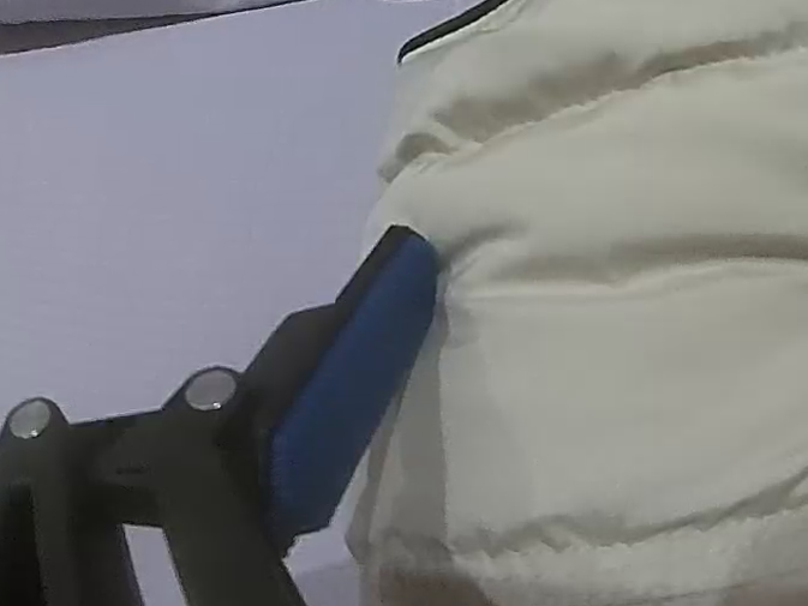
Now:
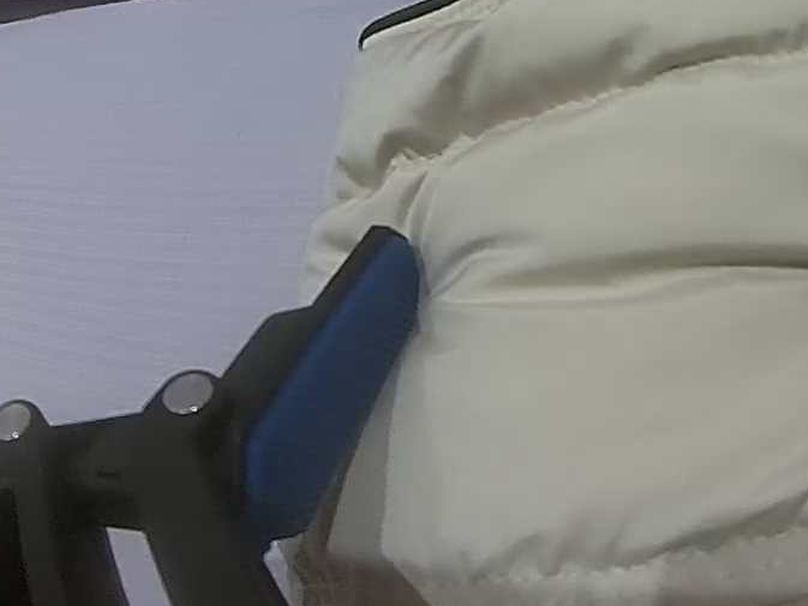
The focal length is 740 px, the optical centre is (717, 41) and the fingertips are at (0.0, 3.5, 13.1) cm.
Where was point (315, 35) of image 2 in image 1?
[356, 51]
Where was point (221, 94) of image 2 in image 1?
[271, 109]
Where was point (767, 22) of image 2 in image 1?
[758, 23]
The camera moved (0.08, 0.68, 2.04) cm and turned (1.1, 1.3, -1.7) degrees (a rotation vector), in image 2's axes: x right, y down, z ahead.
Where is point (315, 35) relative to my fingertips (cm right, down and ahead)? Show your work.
Same point in image 1: (356, 51)
Lens distortion: too large to triangulate
Depth ≈ 24.7 cm
Right of the camera ≈ -15.0 cm
Down from the camera ≈ -0.2 cm
From the fingertips = (right, down, depth) - fingertips = (-15.0, -0.2, 24.7) - (0.0, 3.5, 13.1) = (-15.0, -3.7, 11.6) cm
Between the fingers? no
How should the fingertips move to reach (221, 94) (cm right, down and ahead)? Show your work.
Same point in image 1: (271, 109)
Lens distortion: too large to triangulate
Depth ≈ 21.9 cm
Right of the camera ≈ -17.6 cm
Down from the camera ≈ 1.9 cm
From the fingertips = (right, down, depth) - fingertips = (-17.6, 1.9, 21.9) - (0.0, 3.5, 13.1) = (-17.6, -1.6, 8.8) cm
Between the fingers? no
